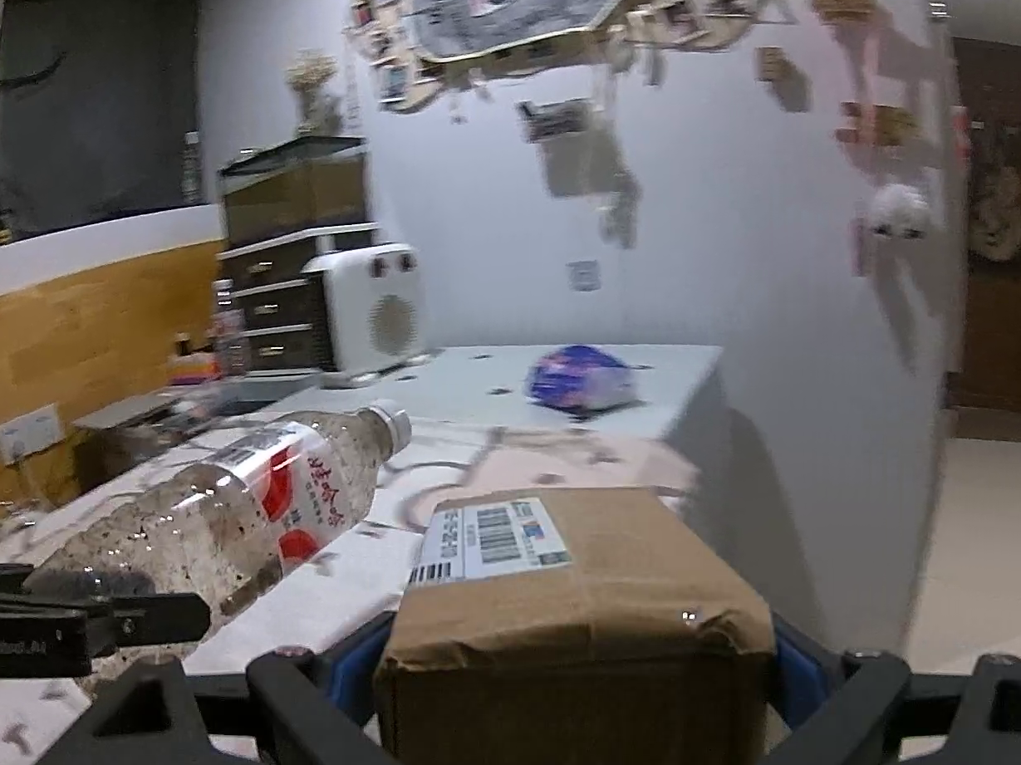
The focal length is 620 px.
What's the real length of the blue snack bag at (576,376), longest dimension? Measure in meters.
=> 0.139m
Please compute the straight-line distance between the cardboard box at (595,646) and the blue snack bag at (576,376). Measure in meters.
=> 0.664m
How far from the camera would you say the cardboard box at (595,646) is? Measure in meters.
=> 0.101m
